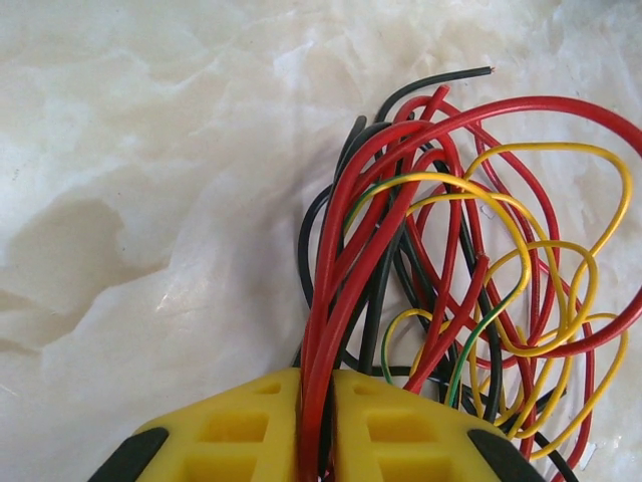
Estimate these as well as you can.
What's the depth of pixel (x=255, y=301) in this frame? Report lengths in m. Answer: 0.115 m
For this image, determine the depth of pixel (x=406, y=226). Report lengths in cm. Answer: 13.4 cm
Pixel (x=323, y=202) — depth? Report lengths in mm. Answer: 130 mm
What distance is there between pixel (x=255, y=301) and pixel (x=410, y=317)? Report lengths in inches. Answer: 2.3 in
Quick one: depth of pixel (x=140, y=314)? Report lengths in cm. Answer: 10.0 cm
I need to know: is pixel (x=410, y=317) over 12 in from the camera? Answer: nope
